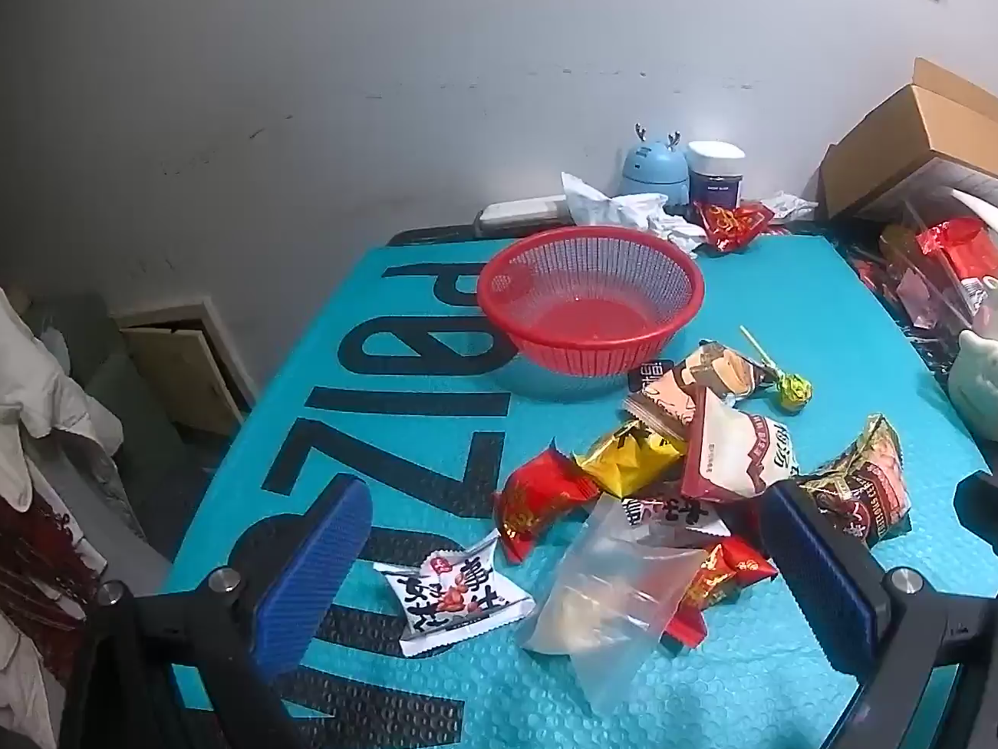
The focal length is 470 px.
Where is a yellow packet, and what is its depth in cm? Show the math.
Pixel: (624, 460)
Edges: (596, 481), (661, 435)
Apparent span = sqrt((661 - 596)**2 + (481 - 435)**2) = 80 px
True span ~ 4.3 cm
Depth = focal length * true span / apparent span = 470 * 4.3 / 80 = 25.3 cm
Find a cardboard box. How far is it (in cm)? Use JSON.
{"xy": [940, 131], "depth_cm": 33.8}
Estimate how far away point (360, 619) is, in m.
0.213
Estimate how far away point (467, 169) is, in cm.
59.4
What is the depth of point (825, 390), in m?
0.329
